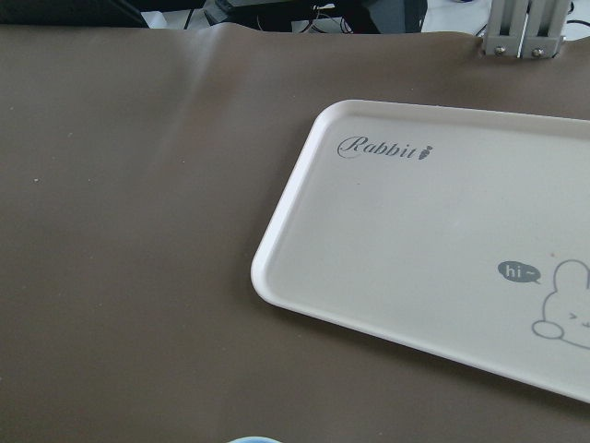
Input: What's the straight distance from the spot at (78, 206) over to the spot at (131, 97), in cm? Return JSON.
Output: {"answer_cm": 16}
Input: Kindly provide the distance between the spot at (336, 362) and the spot at (76, 299). Use cm. Return JSON.
Output: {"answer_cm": 26}
Input: What's the camera depth reading for the spot at (78, 206), in cm? Return JSON.
Output: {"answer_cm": 47}
Input: Judge whether the spot at (131, 97) lies more than 120 centimeters away from the camera. Return JSON.
Output: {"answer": false}
